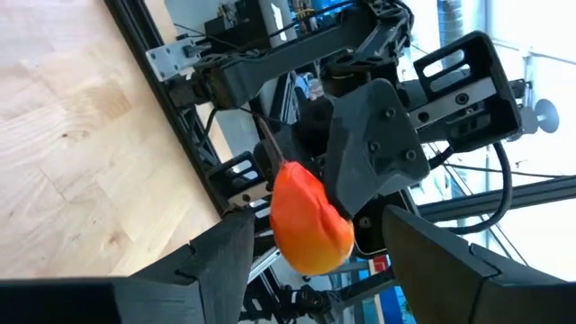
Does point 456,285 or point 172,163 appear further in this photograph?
point 172,163

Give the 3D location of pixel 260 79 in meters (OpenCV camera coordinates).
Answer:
(-0.047, -0.135, 0.461)

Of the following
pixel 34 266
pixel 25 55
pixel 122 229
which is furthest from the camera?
pixel 122 229

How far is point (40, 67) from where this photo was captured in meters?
0.30

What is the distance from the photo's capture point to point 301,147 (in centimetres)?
16.5

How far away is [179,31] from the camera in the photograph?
0.55 metres

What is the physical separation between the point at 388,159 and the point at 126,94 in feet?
1.30

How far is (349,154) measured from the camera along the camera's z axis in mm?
114

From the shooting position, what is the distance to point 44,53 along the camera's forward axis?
30.5cm

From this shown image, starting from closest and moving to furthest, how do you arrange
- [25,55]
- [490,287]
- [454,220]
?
[490,287]
[25,55]
[454,220]

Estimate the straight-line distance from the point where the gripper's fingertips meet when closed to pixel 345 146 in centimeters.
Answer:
2.9

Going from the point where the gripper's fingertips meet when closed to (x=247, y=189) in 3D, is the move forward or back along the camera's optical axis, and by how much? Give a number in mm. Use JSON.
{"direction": "forward", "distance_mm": 91}

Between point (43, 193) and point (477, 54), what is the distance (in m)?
0.37

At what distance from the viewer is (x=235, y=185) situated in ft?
0.67

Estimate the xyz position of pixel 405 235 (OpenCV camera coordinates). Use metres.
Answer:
(0.035, 0.021, 0.088)

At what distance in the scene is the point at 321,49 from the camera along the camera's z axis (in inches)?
18.49

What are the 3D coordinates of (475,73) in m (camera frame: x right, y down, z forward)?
(0.098, -0.049, 0.153)

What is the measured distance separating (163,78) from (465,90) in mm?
431

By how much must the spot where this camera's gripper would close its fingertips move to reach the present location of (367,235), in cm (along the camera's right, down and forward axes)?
(4.2, 2.8, 8.7)

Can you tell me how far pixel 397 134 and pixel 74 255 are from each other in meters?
0.33

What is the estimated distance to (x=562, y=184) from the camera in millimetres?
495

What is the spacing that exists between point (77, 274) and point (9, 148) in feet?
0.44

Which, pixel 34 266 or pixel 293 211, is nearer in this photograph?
pixel 293 211

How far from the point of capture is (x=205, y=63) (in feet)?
1.45

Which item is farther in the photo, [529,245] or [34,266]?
[529,245]

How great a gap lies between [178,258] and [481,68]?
0.551ft

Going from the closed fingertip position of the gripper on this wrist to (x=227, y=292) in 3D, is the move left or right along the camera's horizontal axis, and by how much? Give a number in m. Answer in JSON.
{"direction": "left", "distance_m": 0.027}
